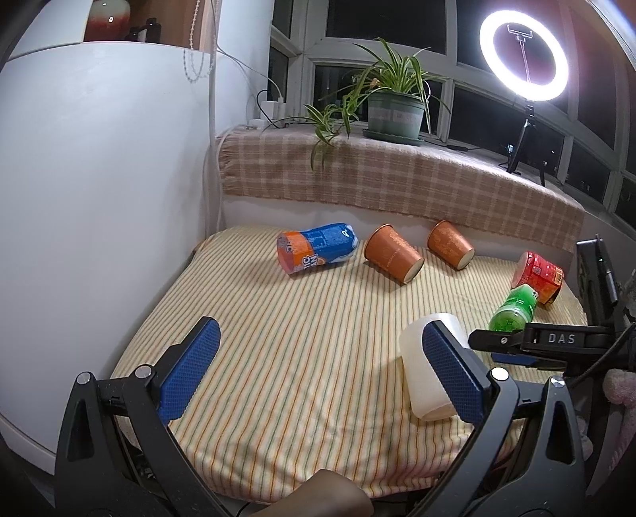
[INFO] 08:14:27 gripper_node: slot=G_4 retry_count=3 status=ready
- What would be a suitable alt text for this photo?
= A robot gripper with blue pads reaches over a striped cloth scattered with household items beneath a window at night.
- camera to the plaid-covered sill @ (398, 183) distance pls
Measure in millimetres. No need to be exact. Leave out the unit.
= 440
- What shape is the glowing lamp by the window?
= A round ring
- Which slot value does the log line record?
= The log line records the slot as G_4.
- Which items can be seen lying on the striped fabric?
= Two brown cups, a blue and orange package, a red can, a green-capped container, a white roll
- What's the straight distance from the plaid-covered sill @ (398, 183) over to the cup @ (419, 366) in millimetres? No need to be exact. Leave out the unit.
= 345
